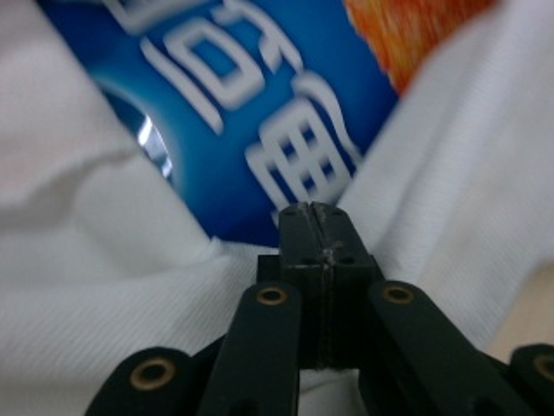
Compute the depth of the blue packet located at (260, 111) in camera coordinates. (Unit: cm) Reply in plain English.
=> The camera is 10.9 cm from the blue packet located at (260, 111).
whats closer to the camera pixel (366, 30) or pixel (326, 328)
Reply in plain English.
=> That would be pixel (326, 328).
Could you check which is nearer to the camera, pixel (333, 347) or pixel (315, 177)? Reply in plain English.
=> Pixel (333, 347) is the nearer one.
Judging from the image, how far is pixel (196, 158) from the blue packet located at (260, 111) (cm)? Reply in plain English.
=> ~2.3 cm
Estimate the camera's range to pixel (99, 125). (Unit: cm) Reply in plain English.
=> Maybe 9.7 cm.
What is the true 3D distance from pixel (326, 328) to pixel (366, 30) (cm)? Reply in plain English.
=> It comes to 9.2 cm.
